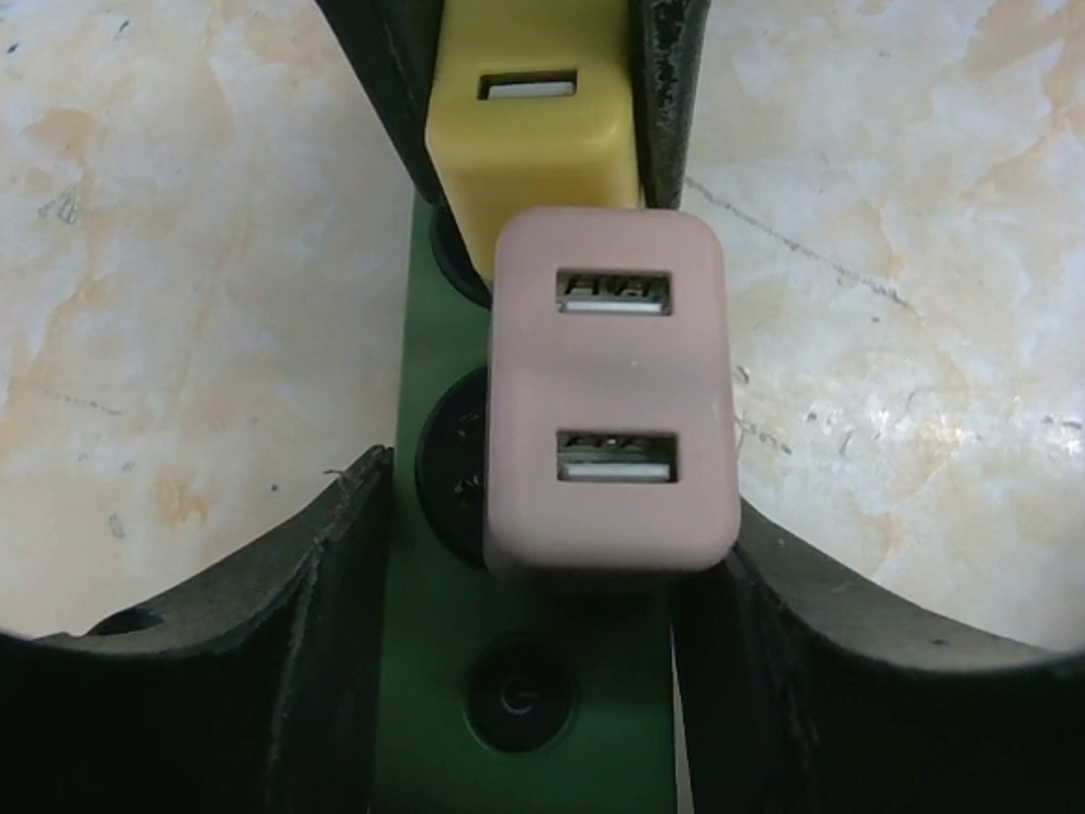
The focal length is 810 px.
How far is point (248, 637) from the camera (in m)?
0.07
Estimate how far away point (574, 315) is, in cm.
8.4
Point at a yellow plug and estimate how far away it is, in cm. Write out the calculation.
Position in the image: (531, 105)
Opposite edges: (428, 106), (631, 94)
Size in pixels = sqrt((631 - 428)^2 + (106 - 94)^2) = 203 px
True size ≈ 2.5 cm
Depth = focal length * true size / size in pixels = 810 * 2.5 / 203 = 10.0 cm
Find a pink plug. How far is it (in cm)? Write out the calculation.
Position in the image: (609, 393)
Opposite edges: (612, 570), (616, 208)
Size in pixels = sqrt((616 - 612)^2 + (570 - 208)^2) = 362 px
True size ≈ 3.8 cm
Depth = focal length * true size / size in pixels = 810 * 3.8 / 362 = 8.5 cm
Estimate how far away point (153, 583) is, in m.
0.17
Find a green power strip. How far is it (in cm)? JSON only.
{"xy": [438, 667], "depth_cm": 12.1}
